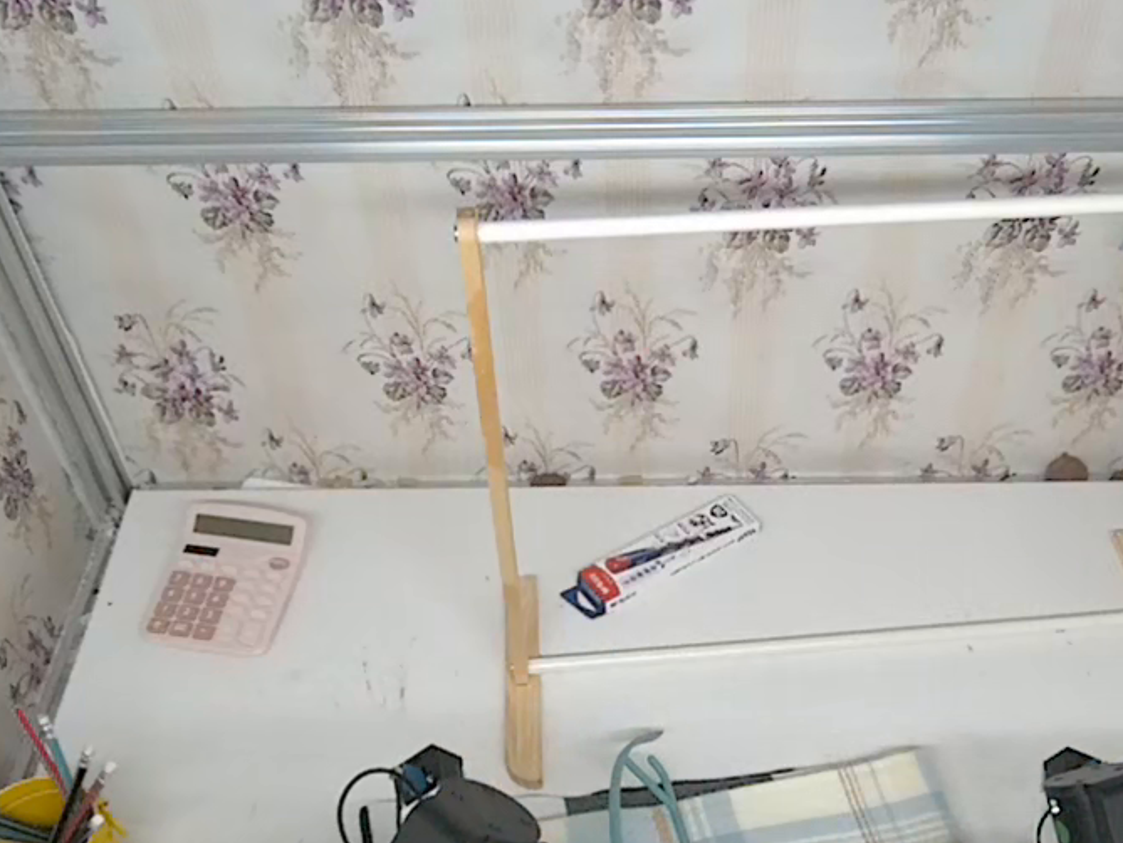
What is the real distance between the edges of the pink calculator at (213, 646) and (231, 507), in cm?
14.3
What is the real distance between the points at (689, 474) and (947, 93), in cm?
44.4
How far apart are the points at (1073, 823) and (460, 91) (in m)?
0.718
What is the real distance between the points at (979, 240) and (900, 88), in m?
0.169
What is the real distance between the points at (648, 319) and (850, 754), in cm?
44.2
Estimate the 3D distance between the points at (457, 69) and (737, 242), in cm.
28.0
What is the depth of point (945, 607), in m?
1.131
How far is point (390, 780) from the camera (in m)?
0.707
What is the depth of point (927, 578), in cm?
115.0
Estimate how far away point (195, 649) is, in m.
1.098
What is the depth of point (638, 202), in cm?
105.4
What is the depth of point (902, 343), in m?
1.168
